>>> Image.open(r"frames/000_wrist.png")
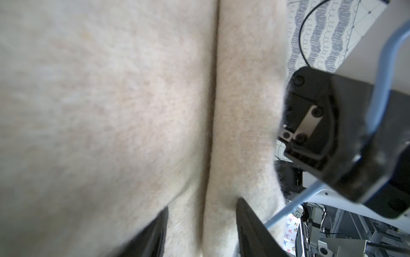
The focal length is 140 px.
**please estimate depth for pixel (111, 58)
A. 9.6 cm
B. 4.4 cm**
B

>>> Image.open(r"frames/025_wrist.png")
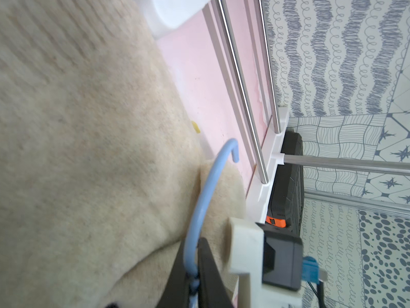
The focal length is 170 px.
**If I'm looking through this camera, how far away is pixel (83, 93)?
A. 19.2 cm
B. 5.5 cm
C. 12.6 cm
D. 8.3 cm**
D

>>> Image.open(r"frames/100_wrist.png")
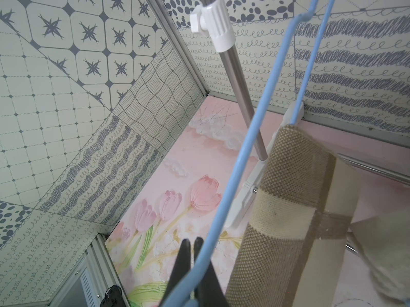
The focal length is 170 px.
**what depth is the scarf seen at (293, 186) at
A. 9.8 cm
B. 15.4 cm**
B

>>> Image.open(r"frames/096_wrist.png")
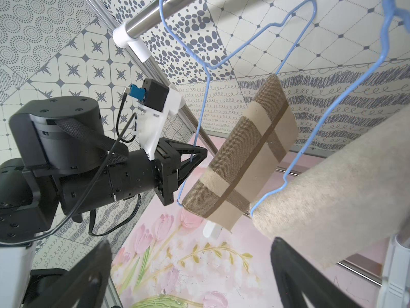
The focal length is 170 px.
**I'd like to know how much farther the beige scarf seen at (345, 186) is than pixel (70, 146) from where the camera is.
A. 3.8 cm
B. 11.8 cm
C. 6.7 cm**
C

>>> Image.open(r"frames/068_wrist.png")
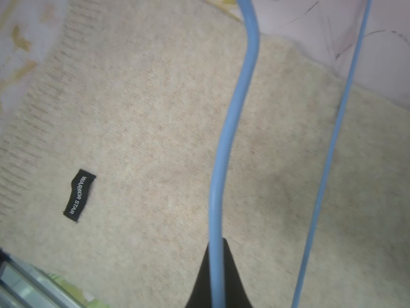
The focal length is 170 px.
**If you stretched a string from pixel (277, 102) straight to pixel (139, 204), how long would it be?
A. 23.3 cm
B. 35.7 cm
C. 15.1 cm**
C

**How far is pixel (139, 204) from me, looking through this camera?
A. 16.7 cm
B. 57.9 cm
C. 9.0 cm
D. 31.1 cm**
A

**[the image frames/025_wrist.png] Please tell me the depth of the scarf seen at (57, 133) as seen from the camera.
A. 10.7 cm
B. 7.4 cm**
B

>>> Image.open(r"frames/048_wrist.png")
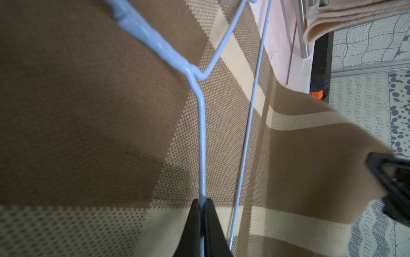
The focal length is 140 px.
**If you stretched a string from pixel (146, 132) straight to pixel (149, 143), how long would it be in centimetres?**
0.6 cm.

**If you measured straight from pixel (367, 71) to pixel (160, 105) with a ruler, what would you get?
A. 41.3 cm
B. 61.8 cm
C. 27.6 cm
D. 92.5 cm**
D

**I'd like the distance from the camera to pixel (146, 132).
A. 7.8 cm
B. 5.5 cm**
A

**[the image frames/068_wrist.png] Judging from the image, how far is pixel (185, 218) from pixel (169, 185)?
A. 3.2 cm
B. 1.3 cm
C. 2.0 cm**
A

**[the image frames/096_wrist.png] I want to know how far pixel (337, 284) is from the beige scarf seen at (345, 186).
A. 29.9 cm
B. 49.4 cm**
A

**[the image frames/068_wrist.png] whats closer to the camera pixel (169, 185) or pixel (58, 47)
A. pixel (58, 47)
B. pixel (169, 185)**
B

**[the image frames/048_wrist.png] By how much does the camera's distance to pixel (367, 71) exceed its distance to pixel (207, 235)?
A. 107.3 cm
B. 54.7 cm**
B

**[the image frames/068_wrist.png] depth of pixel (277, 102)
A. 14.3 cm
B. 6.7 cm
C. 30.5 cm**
A

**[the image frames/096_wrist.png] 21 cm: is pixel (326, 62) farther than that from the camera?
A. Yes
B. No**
A

